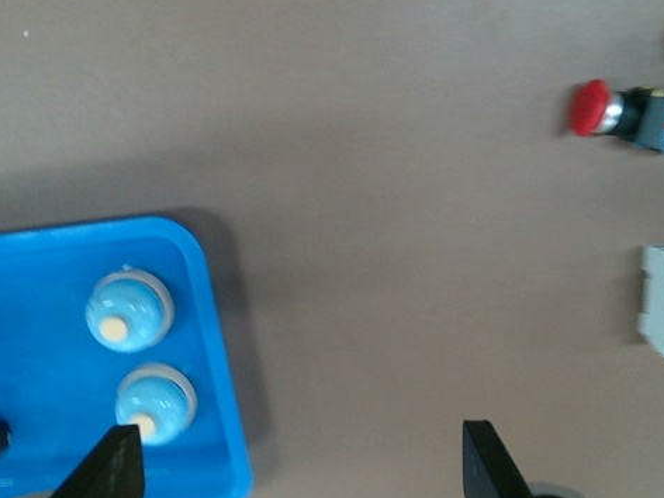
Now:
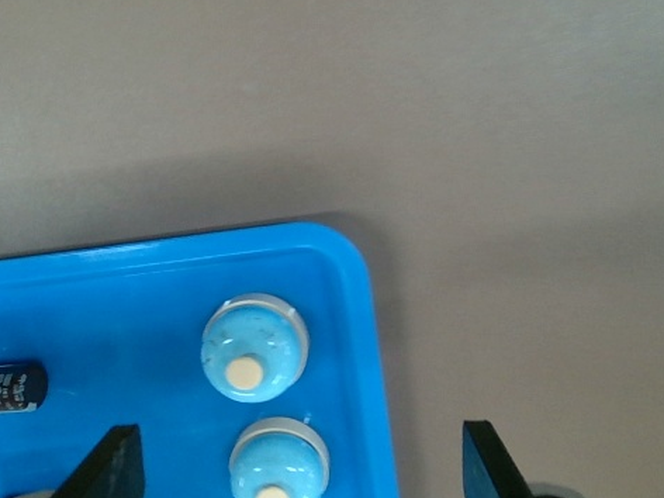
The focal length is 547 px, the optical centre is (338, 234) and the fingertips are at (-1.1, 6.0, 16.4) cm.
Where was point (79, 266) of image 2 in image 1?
out of view
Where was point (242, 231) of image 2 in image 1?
[108, 223]
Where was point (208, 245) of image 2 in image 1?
[88, 233]
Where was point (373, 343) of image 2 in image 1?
[212, 311]
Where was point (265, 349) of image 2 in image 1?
[130, 312]
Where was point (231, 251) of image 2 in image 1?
[105, 237]
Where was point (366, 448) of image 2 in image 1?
[215, 387]
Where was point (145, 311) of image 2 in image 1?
[47, 281]
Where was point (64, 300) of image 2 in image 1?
out of view
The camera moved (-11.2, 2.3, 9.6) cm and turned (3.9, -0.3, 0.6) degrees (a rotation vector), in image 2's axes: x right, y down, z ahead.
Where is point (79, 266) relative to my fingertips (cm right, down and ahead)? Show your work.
Same point in image 1: out of view, so can't triangulate
Estimated depth ≈ 30.7 cm
Right of the camera = (x - centre x) × depth / focal length = (79 - 338) × 30.7 / 547 = -14.5 cm
Down from the camera = (y - centre y) × depth / focal length = (266 - 234) × 30.7 / 547 = 1.8 cm
From the fingertips = (right, down, depth) - fingertips = (-14.5, 1.8, 30.7) - (-1.1, 6.0, 16.4) = (-13.4, -4.2, 14.3) cm
Would closing now pinch that exact spot? no
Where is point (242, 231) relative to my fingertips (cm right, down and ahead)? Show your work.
Same point in image 1: (108, 223)
Lens distortion: small
With the camera's turn undone = (108, 223) rotated by (-3.9, 0.3, -0.6) degrees = (111, 263)
Shift in x = 111 - 242 = -131 px
Pixels from centre = 111 - 338 = -227 px
Depth = (focal length × move right - pixels from centre × move ahead) / shift = (547 × (-11.2) - (-227) × 9.6) / (-131) = (-6126.4 - (-2179.2)) / (-131) = -3947.2 / (-131) = 30.1 cm
Right of the camera = (x - centre x) × depth / focal length = (242 - 338) × 30.1 / 547 = -5.3 cm
Down from the camera = (y - centre y) × depth / focal length = (231 - 234) × 30.1 / 547 = -0.2 cm
From the fingertips = (right, down, depth) - fingertips = (-5.3, -0.2, 30.1) - (-1.1, 6.0, 16.4) = (-4.2, -6.2, 13.7) cm
Would closing now pinch that exact spot? no
